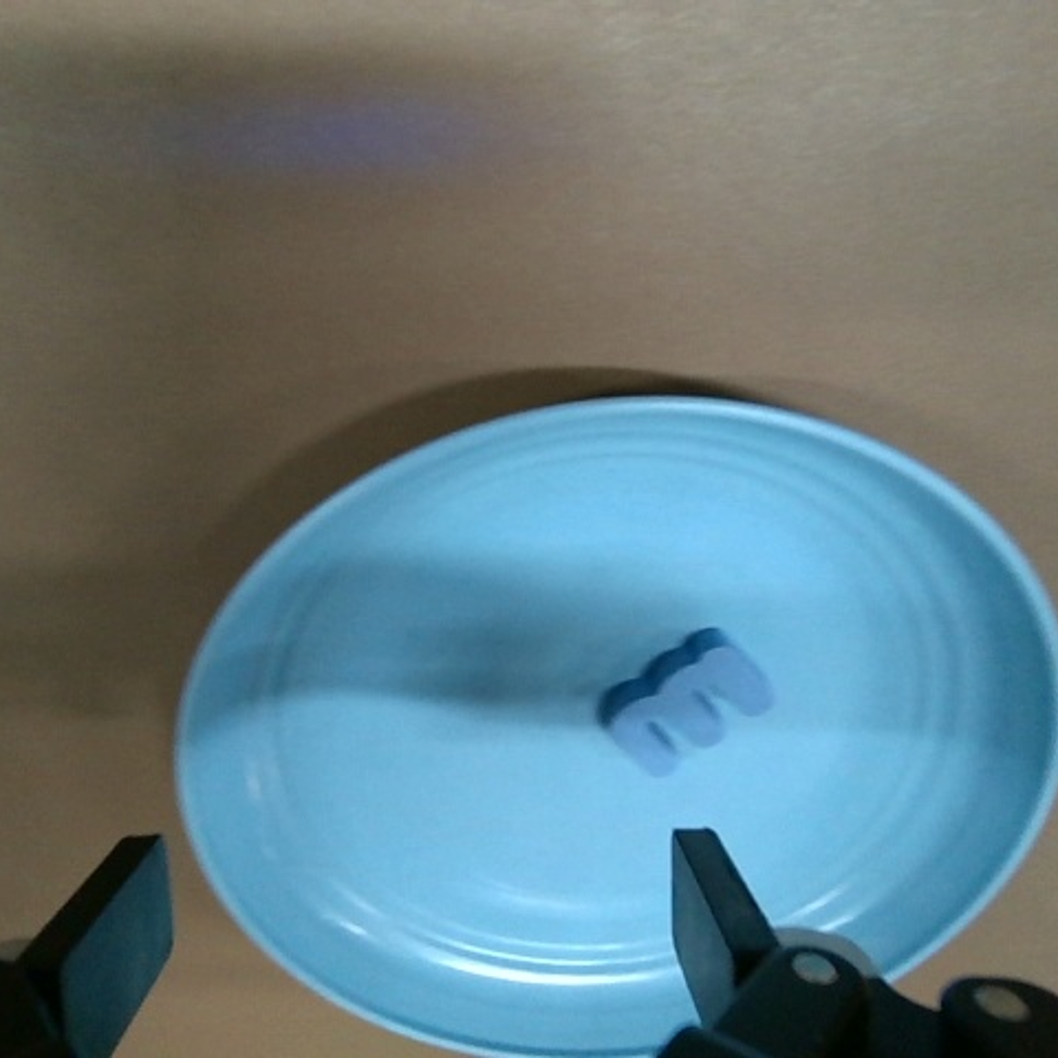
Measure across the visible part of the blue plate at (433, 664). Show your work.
Actual size ≈ 18.8 cm
Edges: (199, 855), (1044, 589)
Size in pixels = √((1044 - 199)² + (855 - 589)²) = 886 px
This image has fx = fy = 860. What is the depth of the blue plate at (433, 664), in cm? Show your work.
Depth = focal length × actual size / size in pixels = 860 × 18.8 / 886 = 18.2 cm
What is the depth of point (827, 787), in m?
0.21
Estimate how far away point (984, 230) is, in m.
0.16
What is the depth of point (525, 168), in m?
0.15
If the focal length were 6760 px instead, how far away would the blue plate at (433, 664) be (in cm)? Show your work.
Depth = focal length × actual size / size in pixels = 6760 × 18.8 / 886 = 143.4 cm
